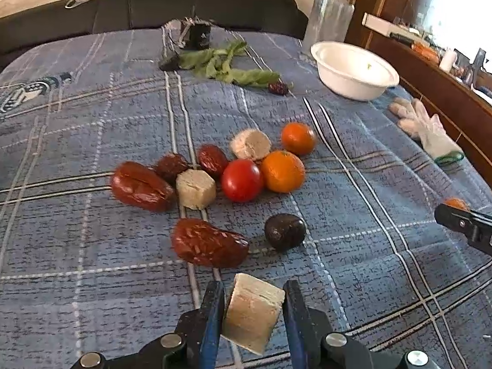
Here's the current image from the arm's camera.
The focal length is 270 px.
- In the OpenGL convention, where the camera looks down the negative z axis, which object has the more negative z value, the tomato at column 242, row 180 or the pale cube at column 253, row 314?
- the tomato
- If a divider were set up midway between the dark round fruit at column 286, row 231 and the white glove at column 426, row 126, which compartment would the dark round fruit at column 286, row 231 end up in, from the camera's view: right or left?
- left
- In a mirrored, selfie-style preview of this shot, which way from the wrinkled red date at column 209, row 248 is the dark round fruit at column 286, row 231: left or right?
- left
